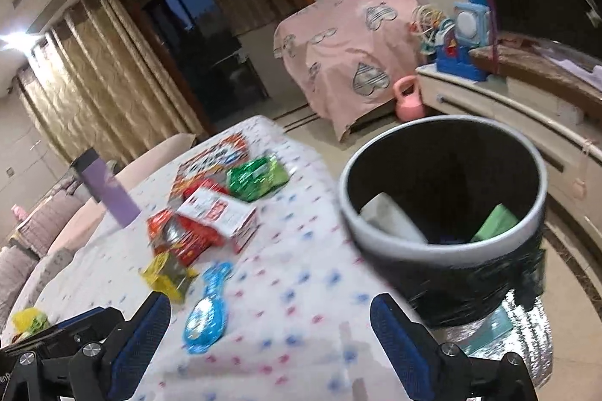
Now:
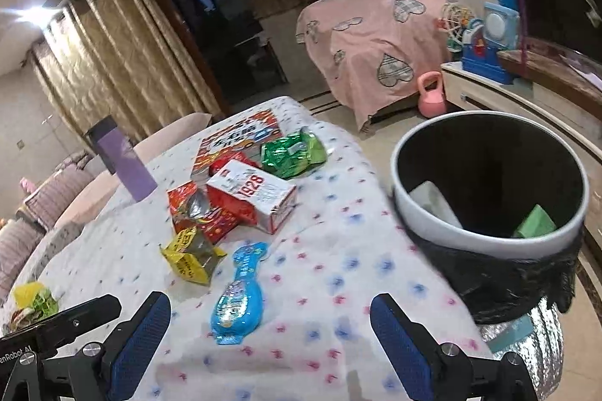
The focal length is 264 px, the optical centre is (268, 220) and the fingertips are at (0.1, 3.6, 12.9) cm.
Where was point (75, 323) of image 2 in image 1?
[76, 338]
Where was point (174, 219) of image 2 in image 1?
[153, 244]
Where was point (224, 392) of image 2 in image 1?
[195, 395]
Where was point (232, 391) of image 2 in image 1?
[201, 394]
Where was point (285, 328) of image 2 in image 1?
[243, 338]
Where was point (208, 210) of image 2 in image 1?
[182, 235]
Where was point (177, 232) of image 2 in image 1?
[154, 256]
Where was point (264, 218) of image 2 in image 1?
[228, 240]
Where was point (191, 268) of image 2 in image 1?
[167, 289]
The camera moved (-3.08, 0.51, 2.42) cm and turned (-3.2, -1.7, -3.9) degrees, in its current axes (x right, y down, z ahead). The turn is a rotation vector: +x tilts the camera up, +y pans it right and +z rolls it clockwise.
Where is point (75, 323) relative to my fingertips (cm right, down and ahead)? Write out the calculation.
Same point in image 1: (76, 338)
Lens distortion: too large to triangulate
Depth ≈ 13.1 cm
Right of the camera ≈ -12.9 cm
Down from the camera ≈ 6.8 cm
From the fingertips = (right, down, depth) − fingertips = (-12.9, 6.8, 13.1) − (0.1, 3.6, 12.9) = (-13.0, 3.2, 0.2) cm
Would the fingertips close on that exact spot? no
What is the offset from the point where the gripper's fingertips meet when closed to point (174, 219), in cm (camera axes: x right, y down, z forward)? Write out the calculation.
Same point in image 1: (153, 244)
Lens distortion: too large to triangulate
Depth ≈ 31.2 cm
Right of the camera ≈ -11.6 cm
Down from the camera ≈ -0.1 cm
From the fingertips = (right, down, depth) − fingertips = (-11.6, -0.1, 31.2) − (0.1, 3.6, 12.9) = (-11.7, -3.7, 18.3) cm
Would the fingertips close on that exact spot? no
